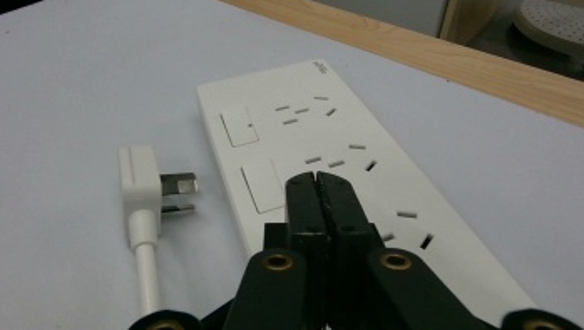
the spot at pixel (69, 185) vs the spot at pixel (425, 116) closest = spot at pixel (69, 185)
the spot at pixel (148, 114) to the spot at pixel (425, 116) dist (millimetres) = 182
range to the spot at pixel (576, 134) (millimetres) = 216
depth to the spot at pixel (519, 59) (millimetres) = 1419
